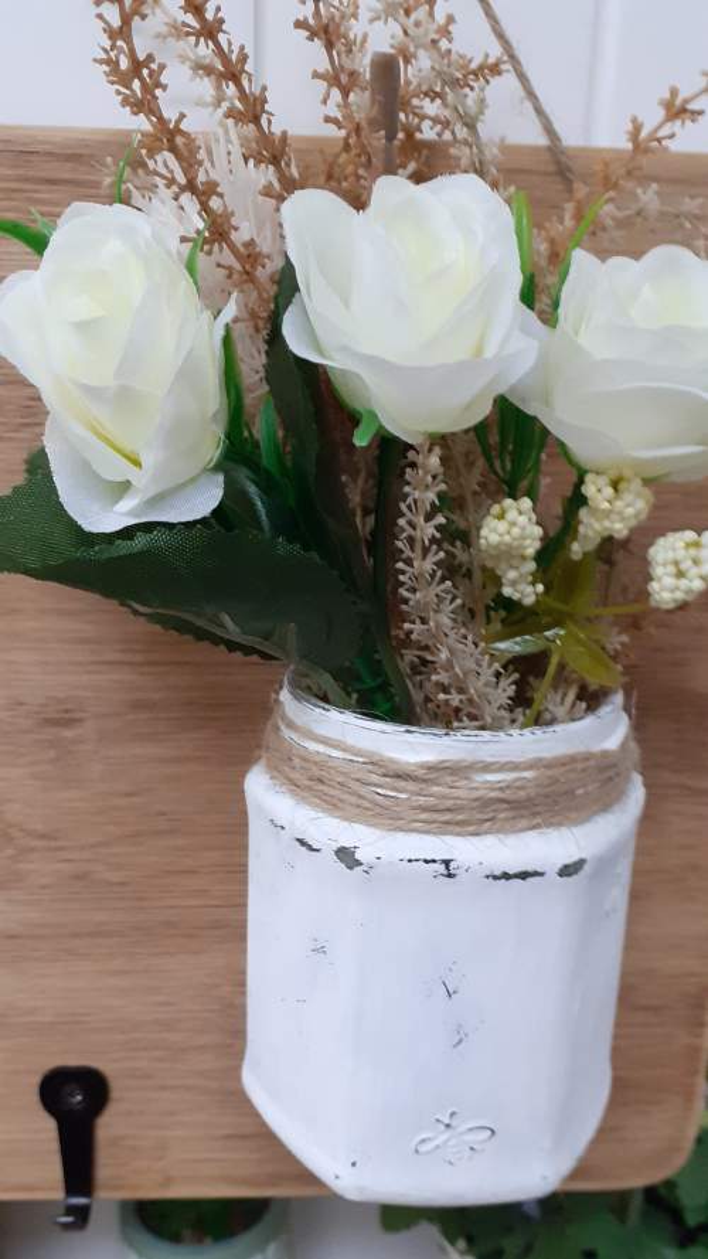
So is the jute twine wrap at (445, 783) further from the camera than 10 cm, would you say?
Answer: Yes
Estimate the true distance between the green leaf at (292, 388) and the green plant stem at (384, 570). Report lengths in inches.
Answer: 1.9 in
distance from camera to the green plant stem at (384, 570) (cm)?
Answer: 30.7 cm
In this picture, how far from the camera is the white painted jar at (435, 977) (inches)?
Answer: 11.9 in
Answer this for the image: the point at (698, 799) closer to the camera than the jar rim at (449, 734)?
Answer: No
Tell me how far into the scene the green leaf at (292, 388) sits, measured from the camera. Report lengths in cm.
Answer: 27.9 cm
